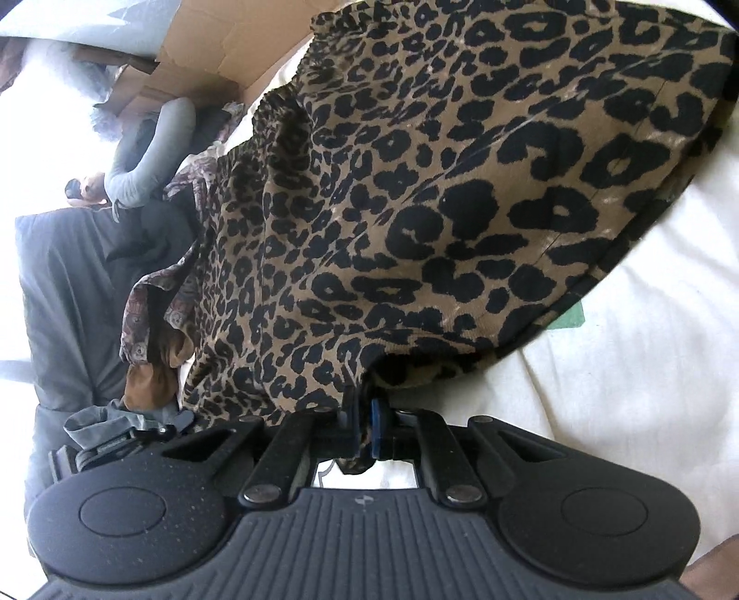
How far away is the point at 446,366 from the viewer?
159 millimetres

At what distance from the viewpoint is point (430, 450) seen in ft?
0.240

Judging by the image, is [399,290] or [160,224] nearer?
[399,290]

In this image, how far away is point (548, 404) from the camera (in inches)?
4.88

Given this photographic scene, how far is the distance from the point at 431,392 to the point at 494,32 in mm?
210

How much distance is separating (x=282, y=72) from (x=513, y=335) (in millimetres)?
453

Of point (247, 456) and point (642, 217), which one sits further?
point (642, 217)

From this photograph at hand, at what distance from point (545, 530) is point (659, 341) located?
0.094 m

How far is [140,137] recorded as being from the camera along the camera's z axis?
1.927 feet

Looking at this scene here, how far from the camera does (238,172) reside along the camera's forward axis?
34.0cm

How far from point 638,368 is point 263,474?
0.126m

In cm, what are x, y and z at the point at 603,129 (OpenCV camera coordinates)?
(9.2, -7.2, 9.5)

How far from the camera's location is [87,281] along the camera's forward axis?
1.937 feet

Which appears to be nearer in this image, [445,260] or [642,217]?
[642,217]

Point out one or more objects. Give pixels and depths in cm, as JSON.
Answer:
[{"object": "sheet", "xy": [624, 369], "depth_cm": 10.0}]

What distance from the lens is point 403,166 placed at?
7.21 inches

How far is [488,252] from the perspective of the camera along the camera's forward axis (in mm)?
144

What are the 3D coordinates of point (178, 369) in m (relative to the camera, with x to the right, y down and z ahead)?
(-0.335, 0.098, 0.540)
